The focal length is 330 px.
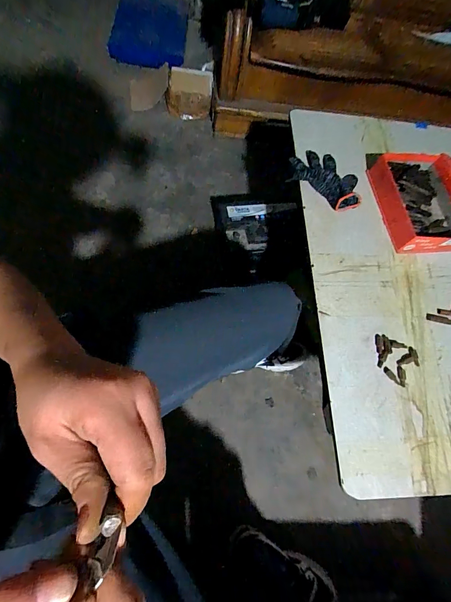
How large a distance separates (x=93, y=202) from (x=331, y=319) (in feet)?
2.960

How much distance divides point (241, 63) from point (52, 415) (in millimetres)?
1199

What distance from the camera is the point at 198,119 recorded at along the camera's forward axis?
123.8cm

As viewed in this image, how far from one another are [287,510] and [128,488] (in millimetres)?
841

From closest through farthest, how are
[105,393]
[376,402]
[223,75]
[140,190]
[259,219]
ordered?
[105,393] → [376,402] → [259,219] → [223,75] → [140,190]

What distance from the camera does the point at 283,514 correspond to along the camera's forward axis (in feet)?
2.737

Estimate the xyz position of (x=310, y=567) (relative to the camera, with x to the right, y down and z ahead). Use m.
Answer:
(0.199, 0.624, 0.762)

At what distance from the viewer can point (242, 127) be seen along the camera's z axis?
122.4 cm

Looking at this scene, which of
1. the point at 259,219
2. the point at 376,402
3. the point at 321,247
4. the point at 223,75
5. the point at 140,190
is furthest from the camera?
the point at 140,190

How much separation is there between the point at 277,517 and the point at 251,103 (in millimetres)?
1294

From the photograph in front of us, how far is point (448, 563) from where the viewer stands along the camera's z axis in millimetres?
863

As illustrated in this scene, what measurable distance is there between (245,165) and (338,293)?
2.704ft

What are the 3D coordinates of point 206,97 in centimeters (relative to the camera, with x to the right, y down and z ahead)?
(-7.0, -73.3, 117.5)

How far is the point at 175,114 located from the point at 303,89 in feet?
1.569

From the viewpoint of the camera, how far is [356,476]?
47.8 cm

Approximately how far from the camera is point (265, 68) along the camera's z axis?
3.414ft

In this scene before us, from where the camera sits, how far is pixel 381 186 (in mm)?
685

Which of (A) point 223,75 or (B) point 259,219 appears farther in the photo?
(A) point 223,75

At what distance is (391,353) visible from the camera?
0.554 metres

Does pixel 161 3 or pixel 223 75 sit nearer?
pixel 223 75

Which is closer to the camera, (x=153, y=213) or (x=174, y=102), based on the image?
(x=153, y=213)

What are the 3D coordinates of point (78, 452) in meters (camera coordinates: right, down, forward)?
(-0.078, 0.080, 0.173)

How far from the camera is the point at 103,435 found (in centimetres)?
16.2
